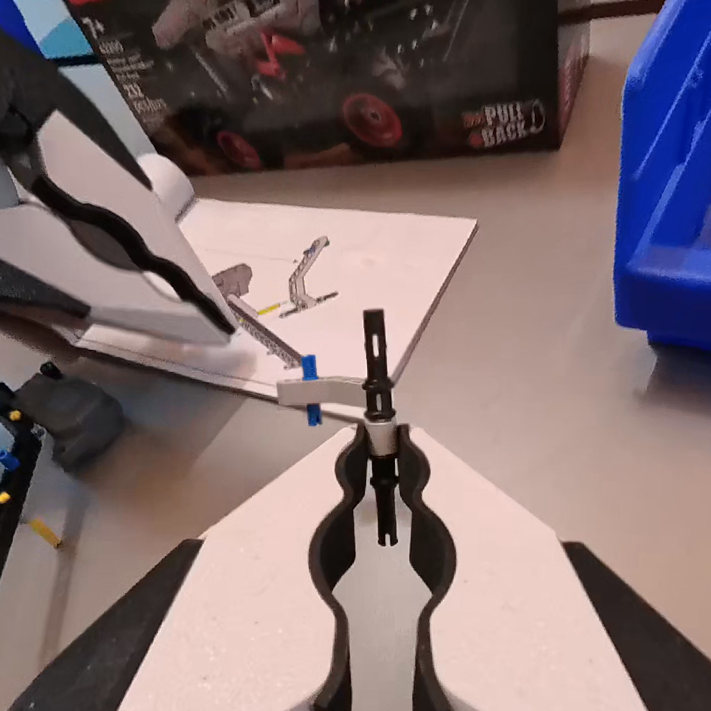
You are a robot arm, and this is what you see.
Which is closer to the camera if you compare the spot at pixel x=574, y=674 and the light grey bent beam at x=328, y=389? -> the spot at pixel x=574, y=674
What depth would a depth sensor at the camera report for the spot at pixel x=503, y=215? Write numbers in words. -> three hundred eleven millimetres
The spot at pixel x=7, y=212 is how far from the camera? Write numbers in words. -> two hundred twenty-seven millimetres
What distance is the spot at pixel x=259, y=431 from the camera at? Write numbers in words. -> two hundred sixty-six millimetres
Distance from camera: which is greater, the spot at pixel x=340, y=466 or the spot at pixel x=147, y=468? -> the spot at pixel x=147, y=468
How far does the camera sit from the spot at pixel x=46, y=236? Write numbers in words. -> two hundred thirty-three millimetres
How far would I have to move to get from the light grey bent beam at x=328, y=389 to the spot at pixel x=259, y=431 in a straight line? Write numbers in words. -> ninety-eight millimetres
